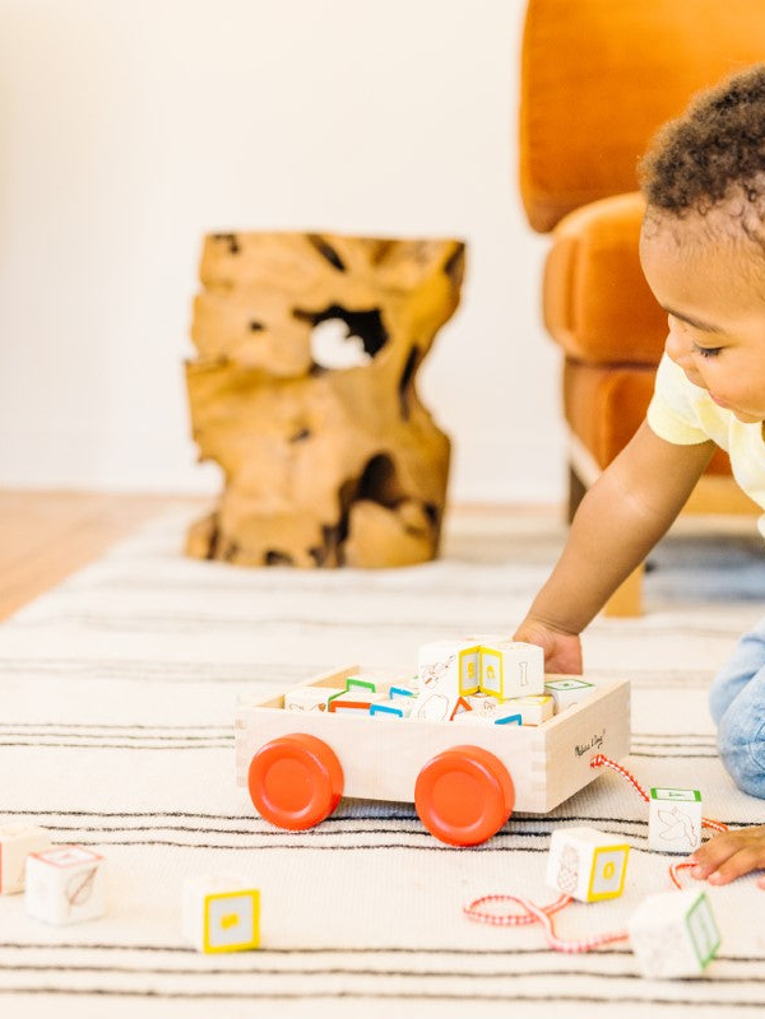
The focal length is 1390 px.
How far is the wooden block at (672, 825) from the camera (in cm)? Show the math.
Edge pixels: (675, 789), (675, 854)
Real size ≈ 4.2 cm
Size in the image = 854 - 789 = 65 px
Distance = focal length × real size / size in the image = 1390 × 4.2 / 65 = 89.8 cm
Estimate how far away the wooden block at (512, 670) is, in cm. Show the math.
Edge pixels: (480, 670), (544, 670)
Real size ≈ 4.5 cm
Size in the image = 544 - 480 = 64 px
Distance = focal length × real size / size in the image = 1390 × 4.5 / 64 = 97.7 cm
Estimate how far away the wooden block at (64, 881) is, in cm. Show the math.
Edge pixels: (24, 886), (104, 886)
Real size ≈ 4.4 cm
Size in the image = 104 - 24 = 80 px
Distance = focal length × real size / size in the image = 1390 × 4.4 / 80 = 76.5 cm
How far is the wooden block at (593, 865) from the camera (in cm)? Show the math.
Edge pixels: (546, 864), (628, 864)
Real size ≈ 4.7 cm
Size in the image = 628 - 546 = 82 px
Distance = focal length × real size / size in the image = 1390 × 4.7 / 82 = 79.7 cm
